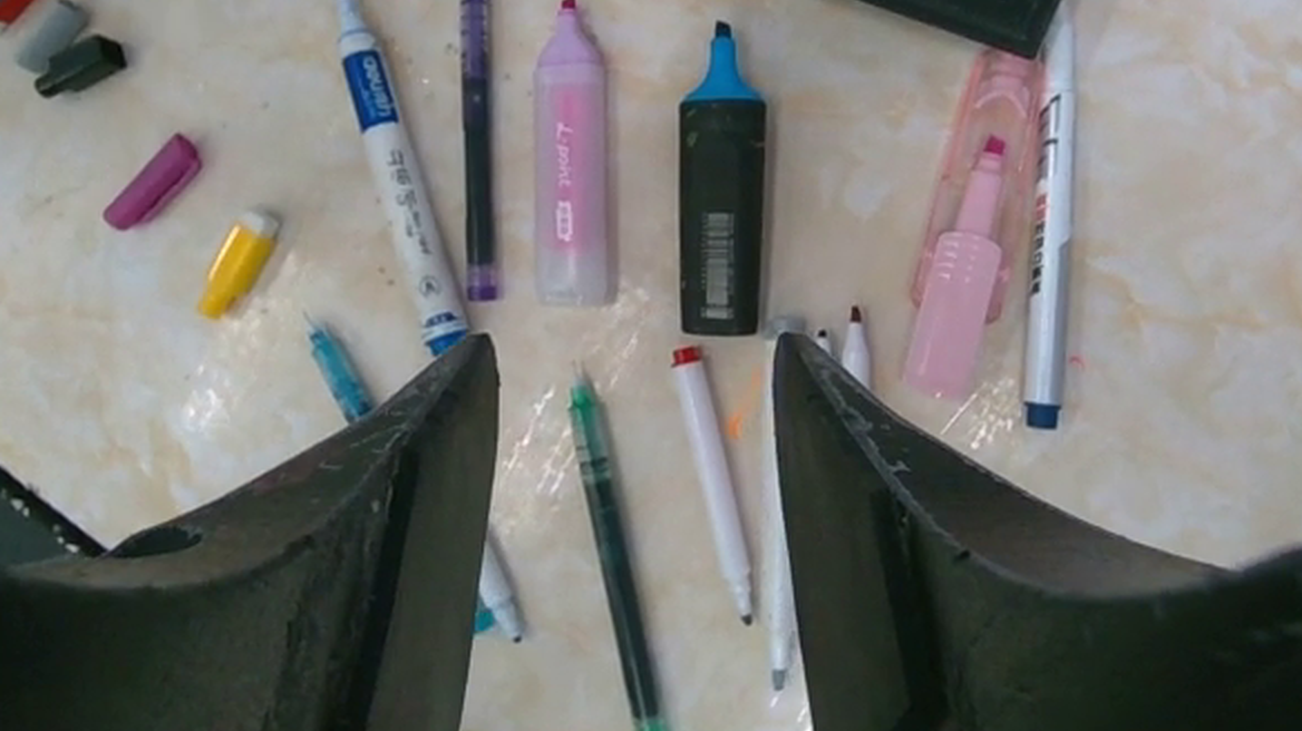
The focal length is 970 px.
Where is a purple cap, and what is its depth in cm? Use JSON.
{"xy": [152, 179], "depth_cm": 35.0}
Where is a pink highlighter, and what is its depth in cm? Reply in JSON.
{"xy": [567, 166], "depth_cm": 31.1}
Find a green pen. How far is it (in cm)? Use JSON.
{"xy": [607, 556], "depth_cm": 30.3}
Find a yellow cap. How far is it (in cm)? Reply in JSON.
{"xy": [237, 261], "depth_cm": 34.0}
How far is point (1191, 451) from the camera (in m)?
0.28
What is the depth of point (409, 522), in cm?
9.1
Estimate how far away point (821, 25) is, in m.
0.31
